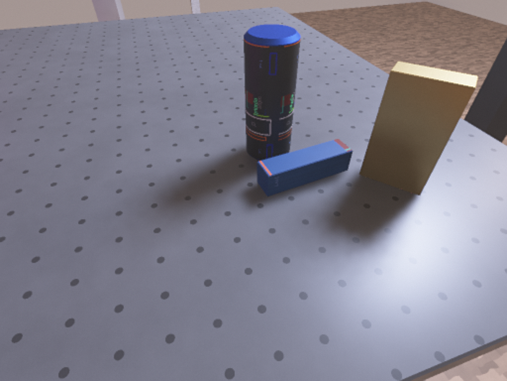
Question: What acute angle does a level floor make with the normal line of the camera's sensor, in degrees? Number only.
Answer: 43

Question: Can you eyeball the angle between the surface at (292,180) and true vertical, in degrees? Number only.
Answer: 0

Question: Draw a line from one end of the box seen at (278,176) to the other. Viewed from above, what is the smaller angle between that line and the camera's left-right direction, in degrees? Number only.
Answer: 25

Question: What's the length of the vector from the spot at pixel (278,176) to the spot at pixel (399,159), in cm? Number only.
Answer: 12.1

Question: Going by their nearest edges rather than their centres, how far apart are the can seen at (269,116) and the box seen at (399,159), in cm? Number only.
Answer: 8.3

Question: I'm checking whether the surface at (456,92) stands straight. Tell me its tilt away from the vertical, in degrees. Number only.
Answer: 0

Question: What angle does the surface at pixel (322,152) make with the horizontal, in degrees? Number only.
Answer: 0

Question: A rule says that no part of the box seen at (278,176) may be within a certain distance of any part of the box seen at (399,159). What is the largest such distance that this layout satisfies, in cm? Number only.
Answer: 1.3

